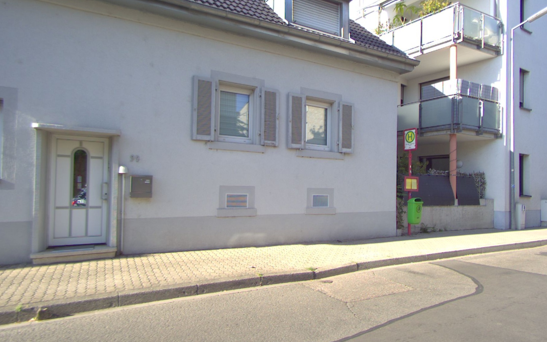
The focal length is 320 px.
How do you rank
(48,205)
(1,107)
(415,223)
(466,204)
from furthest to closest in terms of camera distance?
1. (466,204)
2. (415,223)
3. (48,205)
4. (1,107)

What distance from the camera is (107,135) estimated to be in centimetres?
599

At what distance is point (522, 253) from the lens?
6901 millimetres

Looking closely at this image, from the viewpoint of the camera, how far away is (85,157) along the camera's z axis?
603 centimetres

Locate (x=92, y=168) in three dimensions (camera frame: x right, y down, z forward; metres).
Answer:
(-3.37, -0.04, 6.08)

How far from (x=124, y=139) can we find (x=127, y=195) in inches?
39.5

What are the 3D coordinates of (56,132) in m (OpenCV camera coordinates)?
(-3.88, -0.65, 5.84)

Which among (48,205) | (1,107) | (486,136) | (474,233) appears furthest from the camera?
(486,136)

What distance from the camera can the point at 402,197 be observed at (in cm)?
996

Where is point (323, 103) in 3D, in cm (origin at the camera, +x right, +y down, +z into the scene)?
(132, -172, 859)

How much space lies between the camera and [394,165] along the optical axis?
9.92 metres

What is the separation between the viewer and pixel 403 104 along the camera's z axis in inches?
480

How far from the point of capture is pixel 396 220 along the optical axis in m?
9.87

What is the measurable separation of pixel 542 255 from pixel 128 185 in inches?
334

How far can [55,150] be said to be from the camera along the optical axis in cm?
582

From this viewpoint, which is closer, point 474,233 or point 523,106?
point 474,233

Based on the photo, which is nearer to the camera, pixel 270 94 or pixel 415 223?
pixel 270 94

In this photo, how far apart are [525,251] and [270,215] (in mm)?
5717

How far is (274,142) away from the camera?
750 cm

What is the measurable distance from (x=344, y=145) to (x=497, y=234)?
4.87 m

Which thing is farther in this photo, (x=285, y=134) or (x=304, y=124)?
(x=304, y=124)

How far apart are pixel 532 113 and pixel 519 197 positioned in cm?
340

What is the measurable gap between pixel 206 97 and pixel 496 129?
35.1 ft
